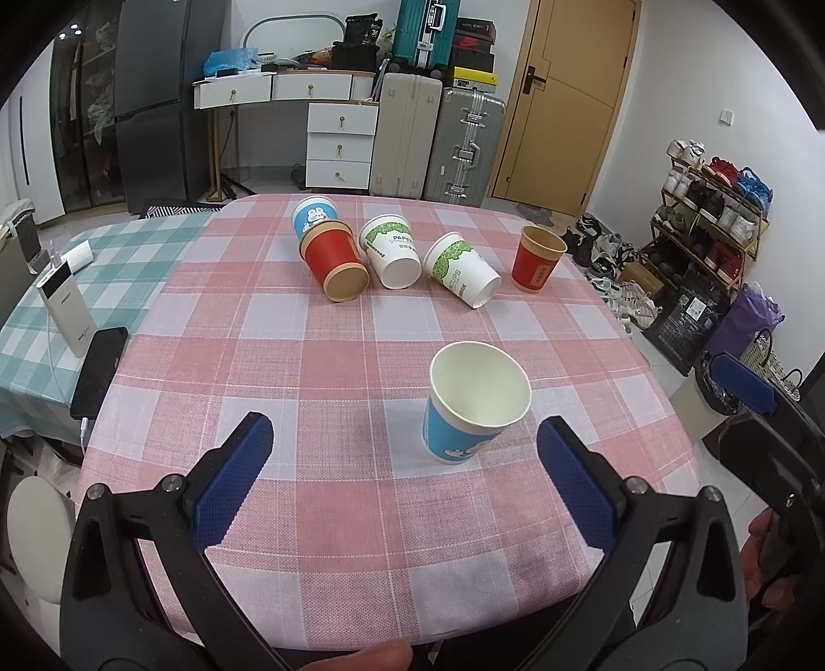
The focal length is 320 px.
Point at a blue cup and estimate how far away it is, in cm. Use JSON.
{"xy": [472, 405], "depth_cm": 24.9}
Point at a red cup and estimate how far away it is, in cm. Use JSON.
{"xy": [335, 263], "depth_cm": 34.8}
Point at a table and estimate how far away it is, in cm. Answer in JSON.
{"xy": [360, 557], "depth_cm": 18.2}
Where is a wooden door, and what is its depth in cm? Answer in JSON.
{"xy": [567, 98], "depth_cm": 170.1}
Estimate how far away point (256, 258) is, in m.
0.42
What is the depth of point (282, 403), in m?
0.27
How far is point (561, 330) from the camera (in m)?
0.41
